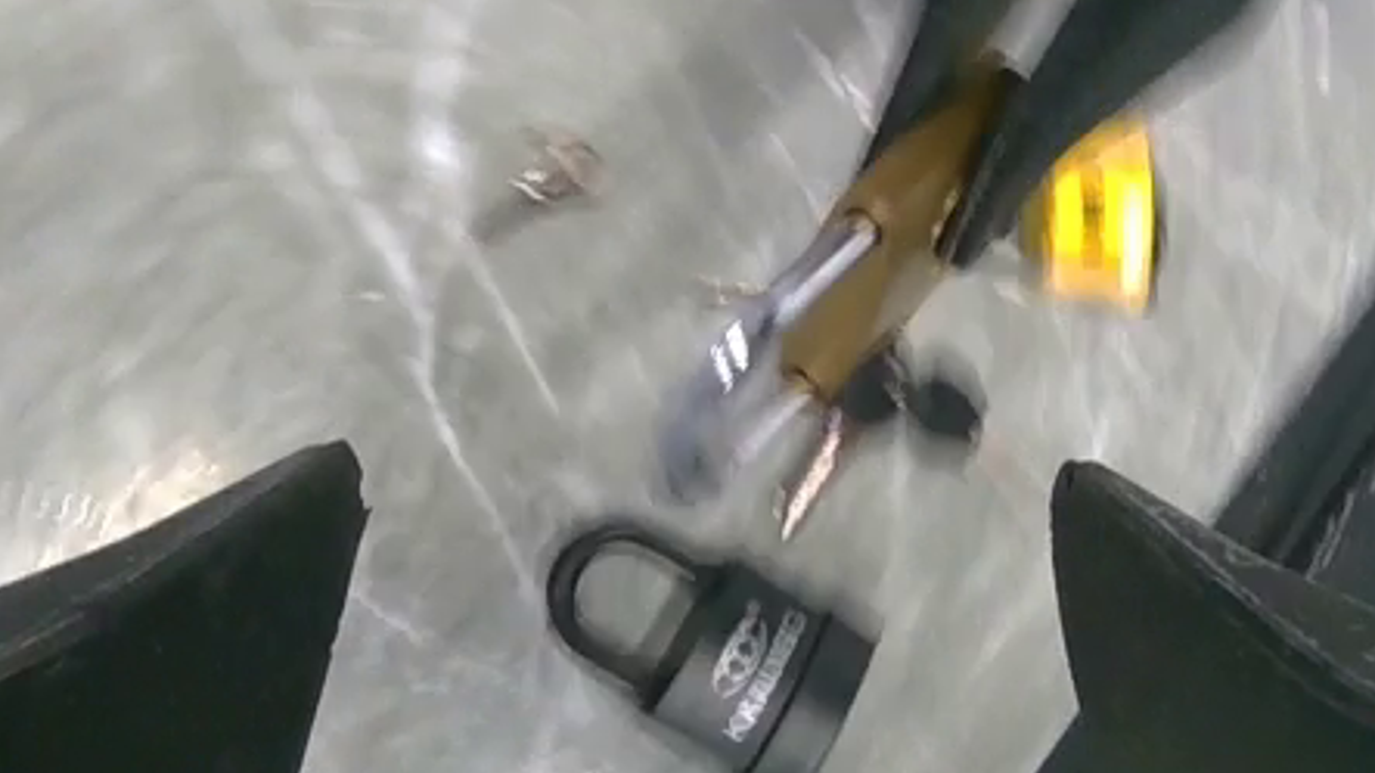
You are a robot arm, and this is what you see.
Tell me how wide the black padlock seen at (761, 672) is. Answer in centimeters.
4.9 centimetres

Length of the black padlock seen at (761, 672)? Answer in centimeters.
9.0 centimetres

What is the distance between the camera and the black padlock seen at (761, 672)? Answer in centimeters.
33.0 centimetres

